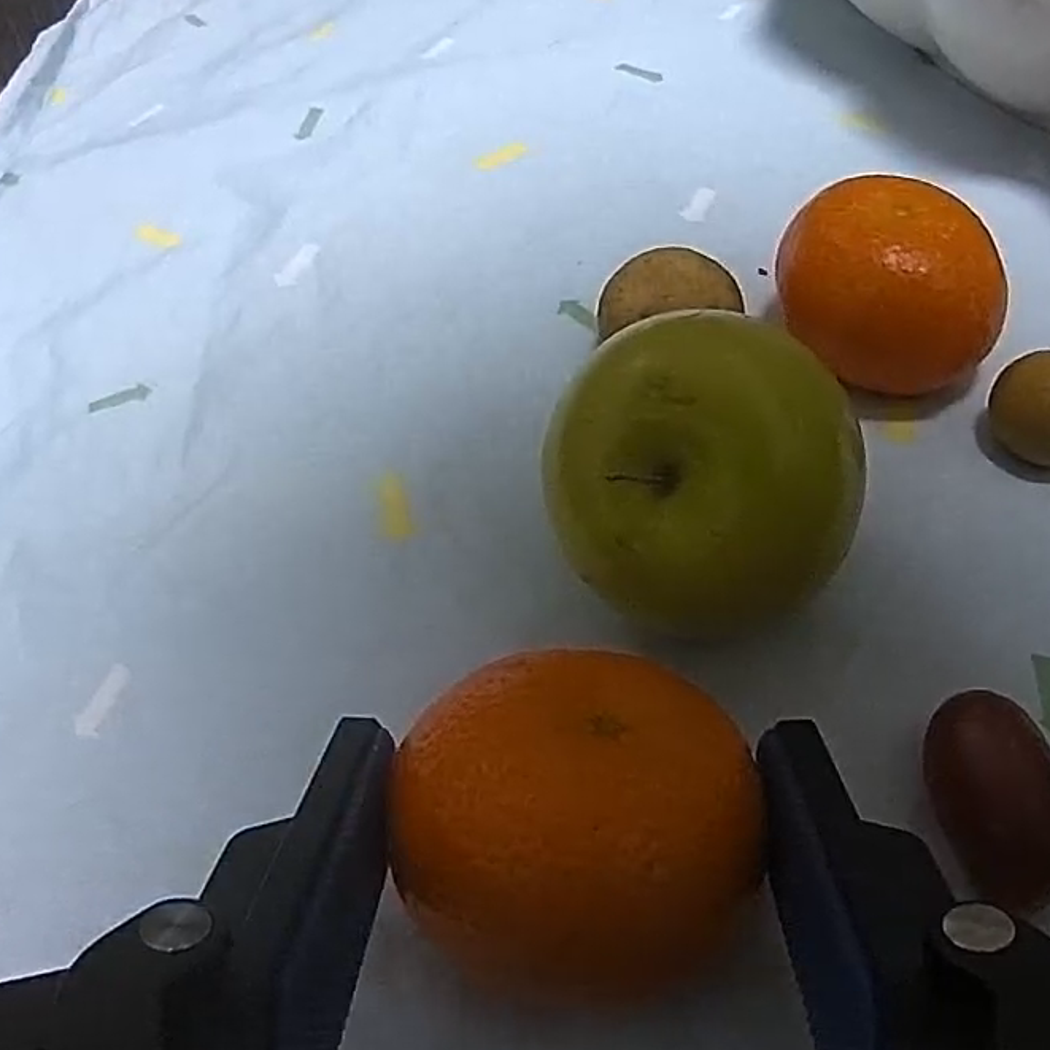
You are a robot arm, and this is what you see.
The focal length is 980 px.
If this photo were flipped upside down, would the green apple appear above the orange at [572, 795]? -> No
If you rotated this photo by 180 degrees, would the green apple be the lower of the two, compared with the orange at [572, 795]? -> Yes
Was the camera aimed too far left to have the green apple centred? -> Yes
